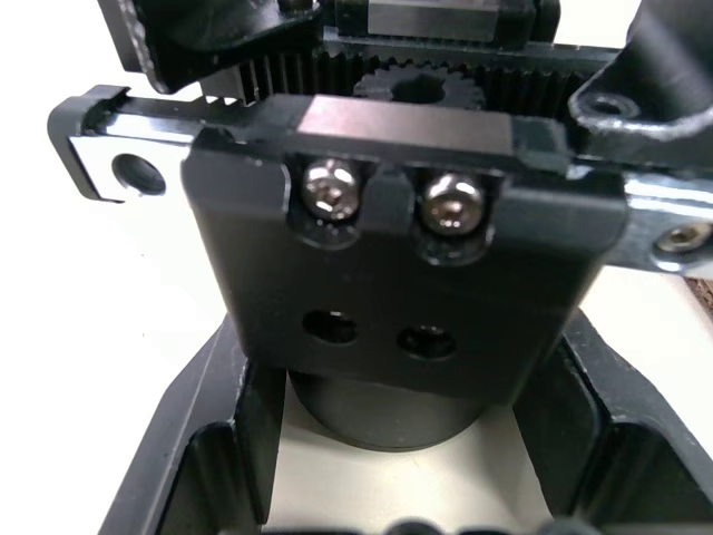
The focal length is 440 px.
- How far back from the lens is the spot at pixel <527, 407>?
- 0.074 m
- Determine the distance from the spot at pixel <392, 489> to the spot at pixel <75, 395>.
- 0.068 m
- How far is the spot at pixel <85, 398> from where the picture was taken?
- 0.091 m
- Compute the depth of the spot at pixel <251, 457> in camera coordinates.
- 0.061 m
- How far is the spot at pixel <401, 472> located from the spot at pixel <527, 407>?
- 0.026 m
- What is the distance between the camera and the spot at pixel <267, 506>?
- 0.068 m
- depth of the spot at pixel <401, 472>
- 0.082 m
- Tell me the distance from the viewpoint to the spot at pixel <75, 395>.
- 0.092 m
